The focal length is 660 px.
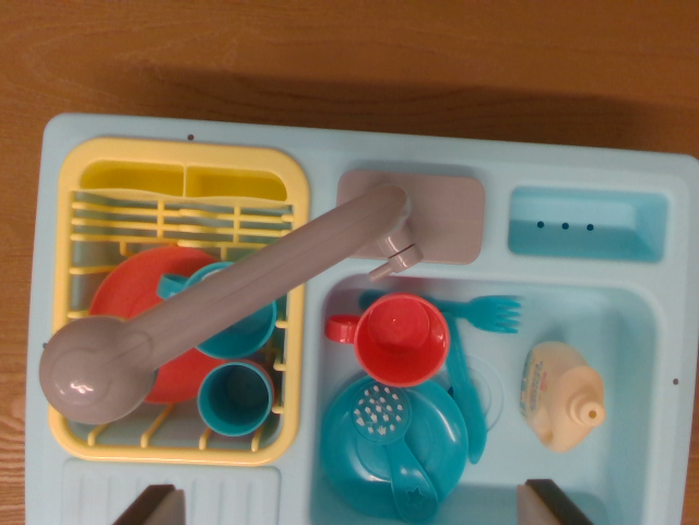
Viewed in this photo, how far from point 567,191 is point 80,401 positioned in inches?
12.10

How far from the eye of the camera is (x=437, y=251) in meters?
0.372

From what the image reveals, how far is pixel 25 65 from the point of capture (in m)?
0.491

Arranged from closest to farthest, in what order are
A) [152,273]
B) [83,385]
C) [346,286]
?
[83,385] → [152,273] → [346,286]

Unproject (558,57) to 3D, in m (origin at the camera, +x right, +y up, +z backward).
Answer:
(0.149, 0.155, -0.490)

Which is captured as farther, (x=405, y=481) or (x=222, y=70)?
(x=222, y=70)

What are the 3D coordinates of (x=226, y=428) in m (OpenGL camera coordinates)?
(-0.072, -0.089, -0.376)

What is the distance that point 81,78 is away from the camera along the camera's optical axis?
493 millimetres

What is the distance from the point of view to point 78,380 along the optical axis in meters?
0.187

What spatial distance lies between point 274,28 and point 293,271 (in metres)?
0.321

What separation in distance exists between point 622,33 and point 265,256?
387 mm

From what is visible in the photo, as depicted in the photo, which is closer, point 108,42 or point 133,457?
point 133,457

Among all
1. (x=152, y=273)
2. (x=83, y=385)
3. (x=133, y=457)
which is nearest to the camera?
(x=83, y=385)

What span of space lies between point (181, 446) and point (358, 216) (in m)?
0.210

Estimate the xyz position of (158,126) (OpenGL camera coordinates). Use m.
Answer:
(-0.114, 0.083, -0.391)

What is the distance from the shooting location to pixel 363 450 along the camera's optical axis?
1.448ft

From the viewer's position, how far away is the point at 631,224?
428 millimetres

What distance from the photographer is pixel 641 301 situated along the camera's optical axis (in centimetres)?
40.0

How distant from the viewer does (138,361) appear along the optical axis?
0.195 metres

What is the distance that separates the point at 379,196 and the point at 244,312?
0.071 m

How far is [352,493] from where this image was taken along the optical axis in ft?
1.471

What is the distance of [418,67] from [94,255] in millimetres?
261

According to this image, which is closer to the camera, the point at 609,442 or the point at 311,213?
the point at 311,213
